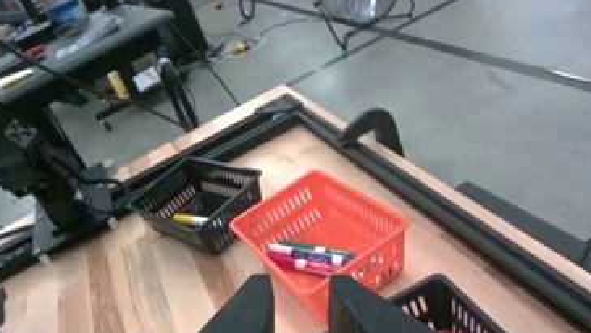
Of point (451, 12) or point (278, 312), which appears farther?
point (451, 12)

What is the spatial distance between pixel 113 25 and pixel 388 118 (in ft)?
2.78

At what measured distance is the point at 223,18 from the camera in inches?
185.16

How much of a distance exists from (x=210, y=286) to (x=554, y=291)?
1.043 ft

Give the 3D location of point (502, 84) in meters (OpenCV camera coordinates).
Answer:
(0.926, -0.362, 2.475)

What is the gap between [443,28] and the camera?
10.641 ft

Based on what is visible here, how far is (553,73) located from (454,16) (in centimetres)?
105.4

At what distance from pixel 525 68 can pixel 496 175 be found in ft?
2.70

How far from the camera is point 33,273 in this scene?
2.237ft

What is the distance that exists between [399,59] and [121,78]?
6.059 ft

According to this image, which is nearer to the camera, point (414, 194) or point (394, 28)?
point (414, 194)

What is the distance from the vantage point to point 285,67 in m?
3.46

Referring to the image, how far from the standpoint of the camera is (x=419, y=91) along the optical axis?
2687 millimetres

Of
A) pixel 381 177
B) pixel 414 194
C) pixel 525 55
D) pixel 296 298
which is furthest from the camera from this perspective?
pixel 525 55

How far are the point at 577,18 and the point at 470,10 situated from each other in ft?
2.19

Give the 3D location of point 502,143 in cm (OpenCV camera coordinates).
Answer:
(79.5, -8.6, 210.9)

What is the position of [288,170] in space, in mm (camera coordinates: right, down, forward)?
(-11, 6, 696)

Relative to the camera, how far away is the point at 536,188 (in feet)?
5.99

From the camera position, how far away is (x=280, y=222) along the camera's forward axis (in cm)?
55.2

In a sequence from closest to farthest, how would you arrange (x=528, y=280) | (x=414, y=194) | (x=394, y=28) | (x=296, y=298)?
(x=528, y=280)
(x=296, y=298)
(x=414, y=194)
(x=394, y=28)

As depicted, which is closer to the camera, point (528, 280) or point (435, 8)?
point (528, 280)

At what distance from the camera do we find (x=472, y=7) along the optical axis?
335.1cm

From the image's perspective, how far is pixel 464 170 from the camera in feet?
6.68
